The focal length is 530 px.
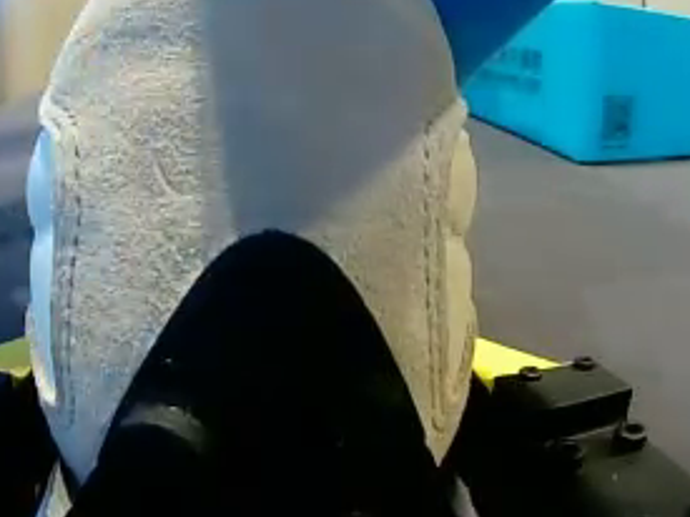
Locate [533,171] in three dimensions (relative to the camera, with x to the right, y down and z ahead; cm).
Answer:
(15.4, -6.3, 40.8)

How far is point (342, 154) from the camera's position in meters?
0.070

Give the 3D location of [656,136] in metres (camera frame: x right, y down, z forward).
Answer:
(0.305, -0.097, 0.439)

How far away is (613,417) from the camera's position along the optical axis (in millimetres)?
79

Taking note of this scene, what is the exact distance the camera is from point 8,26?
1598mm

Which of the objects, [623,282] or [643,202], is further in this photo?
[643,202]

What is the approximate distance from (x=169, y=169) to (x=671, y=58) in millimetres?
509

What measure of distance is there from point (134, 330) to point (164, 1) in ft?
0.151

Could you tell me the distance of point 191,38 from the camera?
0.213 ft

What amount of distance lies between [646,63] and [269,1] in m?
0.465

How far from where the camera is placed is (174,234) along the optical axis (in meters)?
0.066

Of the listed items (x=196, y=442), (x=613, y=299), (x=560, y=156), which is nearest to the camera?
(x=196, y=442)

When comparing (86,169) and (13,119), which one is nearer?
(86,169)

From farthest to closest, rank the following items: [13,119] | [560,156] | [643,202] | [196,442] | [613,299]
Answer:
[13,119]
[560,156]
[643,202]
[613,299]
[196,442]

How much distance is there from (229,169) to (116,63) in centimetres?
2.3

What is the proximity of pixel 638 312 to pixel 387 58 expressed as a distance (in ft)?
0.633

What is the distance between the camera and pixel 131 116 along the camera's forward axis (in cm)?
6.5

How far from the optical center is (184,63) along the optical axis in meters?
0.065

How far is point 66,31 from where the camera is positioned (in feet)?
5.468

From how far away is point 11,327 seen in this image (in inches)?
6.71

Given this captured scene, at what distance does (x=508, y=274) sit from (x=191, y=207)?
204 millimetres

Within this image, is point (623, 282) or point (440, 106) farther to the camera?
point (623, 282)

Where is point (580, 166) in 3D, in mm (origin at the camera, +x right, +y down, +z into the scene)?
(206, -68, 423)
